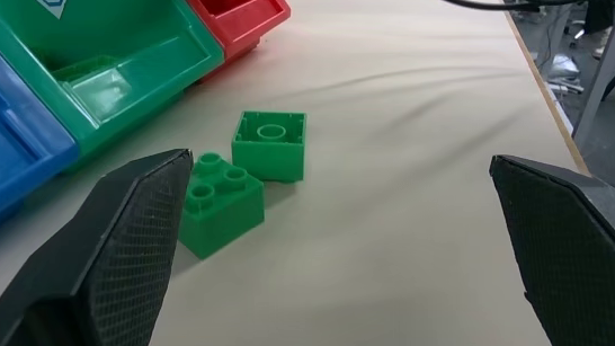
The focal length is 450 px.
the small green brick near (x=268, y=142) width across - 3.2 centimetres
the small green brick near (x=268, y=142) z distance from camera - 19.8 centimetres
